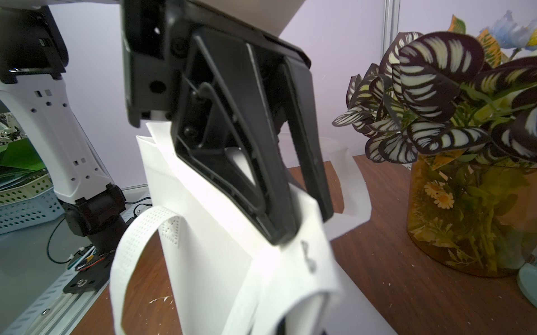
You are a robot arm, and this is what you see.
gripper tip distance to the plant jar at (472, 203) (inches): 11
